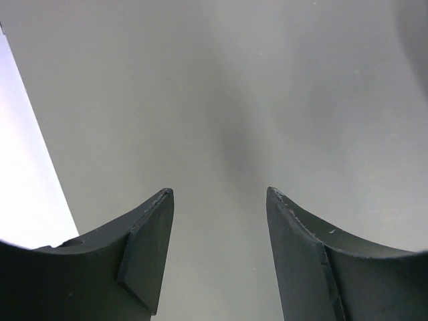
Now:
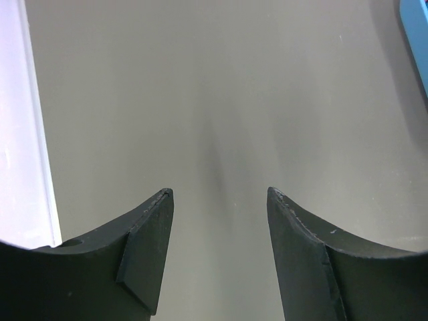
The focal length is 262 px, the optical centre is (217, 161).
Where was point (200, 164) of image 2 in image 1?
[212, 228]
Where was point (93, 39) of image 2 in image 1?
[85, 102]
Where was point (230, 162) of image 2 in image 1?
[242, 228]
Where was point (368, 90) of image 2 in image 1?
[400, 141]
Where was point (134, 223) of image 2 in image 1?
on the gripper
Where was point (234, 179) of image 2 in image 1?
[249, 245]
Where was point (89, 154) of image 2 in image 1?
[107, 217]
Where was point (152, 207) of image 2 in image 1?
on the gripper
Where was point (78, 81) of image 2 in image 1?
[81, 146]
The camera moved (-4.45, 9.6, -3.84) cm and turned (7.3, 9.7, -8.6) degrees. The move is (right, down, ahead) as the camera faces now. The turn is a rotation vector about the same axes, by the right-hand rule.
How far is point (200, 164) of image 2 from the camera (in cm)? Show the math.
Same point in image 1: (212, 228)
Lens distortion: small
Corrected for the turn = (212, 228) rotated by (-7.3, -9.7, 8.6) degrees = (153, 262)
Shift in y = 262 - 164 = 98 px
Pixels from centre = 262 - 161 = 101 px
Depth = (focal length × move down - pixels from centre × move ahead) / shift = (262 × 9.6 - 101 × (-3.84)) / 98 = (2515.2 - (-387.84)) / 98 = 2903.04 / 98 = 29.6 cm
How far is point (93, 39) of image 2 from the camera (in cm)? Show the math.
Same point in image 1: (85, 102)
Lens distortion: small
Corrected for the turn = (85, 102) rotated by (-7.3, -9.7, 8.6) degrees = (37, 108)
Shift in y = 108 - 39 = 69 px
Pixels from centre = 108 - 161 = -53 px
Depth = (focal length × move down - pixels from centre × move ahead) / shift = (262 × 9.6 - (-53) × (-3.84)) / 69 = (2515.2 - 203.52) / 69 = 2311.68 / 69 = 33.5 cm
